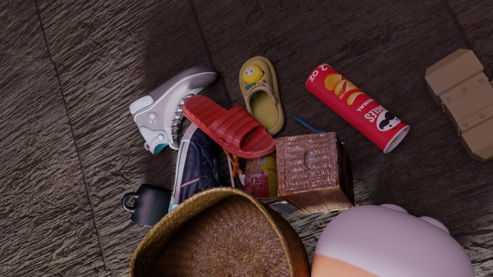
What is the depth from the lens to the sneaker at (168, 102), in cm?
109.7
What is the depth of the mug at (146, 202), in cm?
110.3
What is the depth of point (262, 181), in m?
0.928
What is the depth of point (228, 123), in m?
0.948
